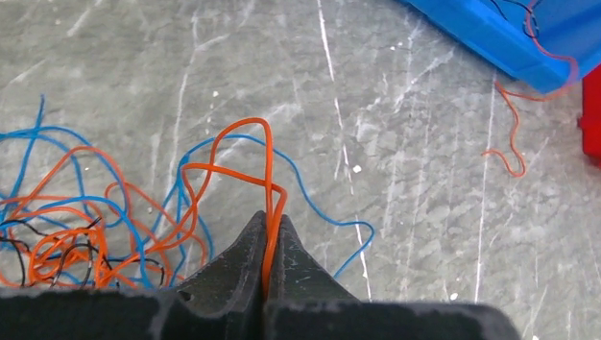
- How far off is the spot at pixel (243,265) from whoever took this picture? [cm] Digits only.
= 9.3
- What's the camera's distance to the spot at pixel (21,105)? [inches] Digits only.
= 9.9
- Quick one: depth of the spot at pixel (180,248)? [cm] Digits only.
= 27.6
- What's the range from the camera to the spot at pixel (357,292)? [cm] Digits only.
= 32.5
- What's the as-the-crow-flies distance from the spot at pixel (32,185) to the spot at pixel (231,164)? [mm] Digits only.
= 126
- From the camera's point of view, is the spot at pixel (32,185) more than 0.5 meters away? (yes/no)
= no
